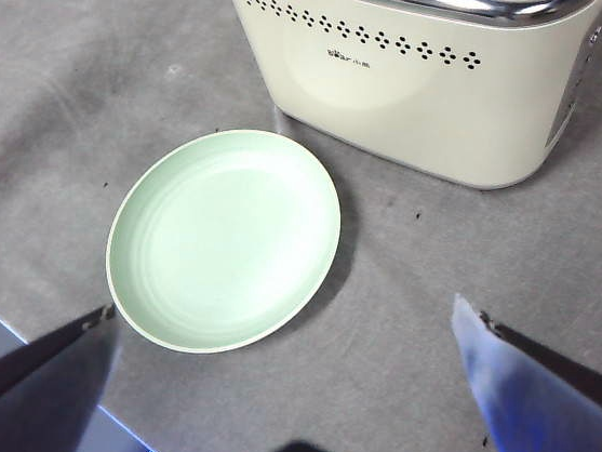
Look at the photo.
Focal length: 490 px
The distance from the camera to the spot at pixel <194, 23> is 559 mm.
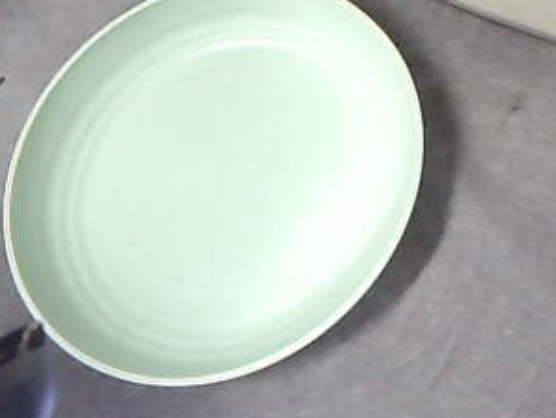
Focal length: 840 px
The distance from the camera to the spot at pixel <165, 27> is 419 mm.
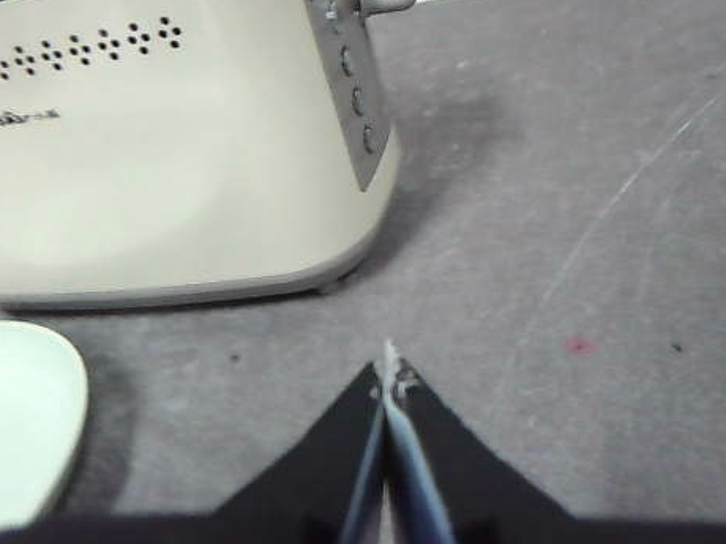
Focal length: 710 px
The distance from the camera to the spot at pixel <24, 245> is 370 mm.
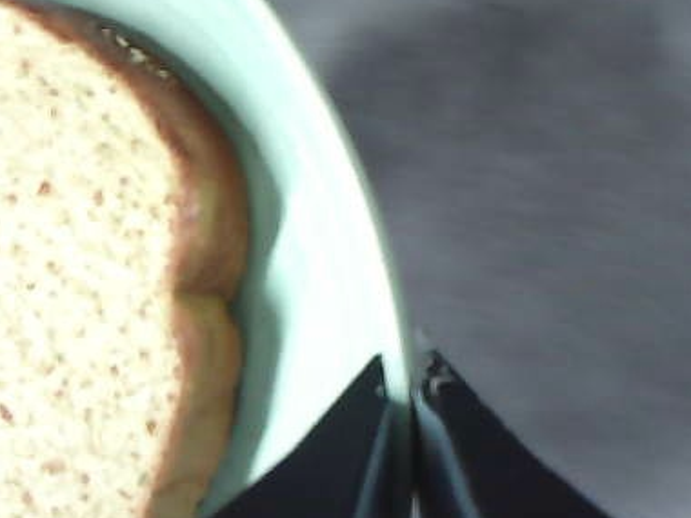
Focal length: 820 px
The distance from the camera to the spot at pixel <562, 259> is 278 mm.
